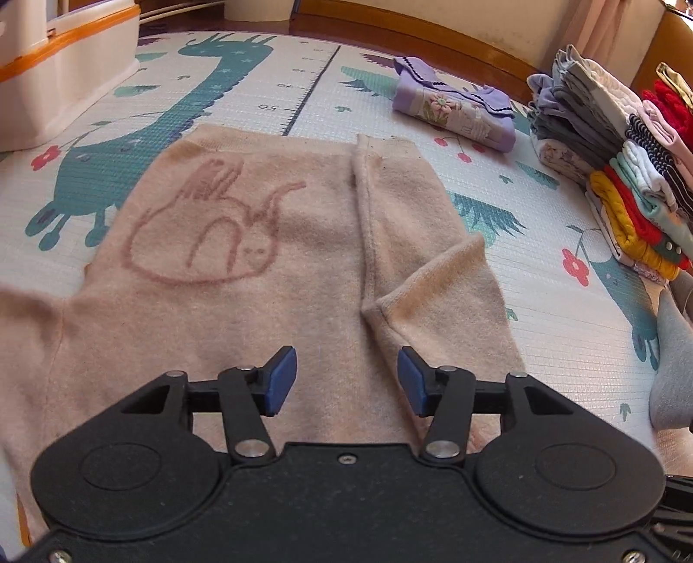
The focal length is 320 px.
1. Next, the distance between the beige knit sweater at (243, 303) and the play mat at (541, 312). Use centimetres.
28.7cm
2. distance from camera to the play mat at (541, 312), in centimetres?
29.4cm
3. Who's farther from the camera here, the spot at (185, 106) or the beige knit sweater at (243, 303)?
the spot at (185, 106)
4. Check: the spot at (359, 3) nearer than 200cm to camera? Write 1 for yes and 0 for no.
1
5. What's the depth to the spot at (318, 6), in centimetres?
108.4cm
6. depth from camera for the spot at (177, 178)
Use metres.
0.275m
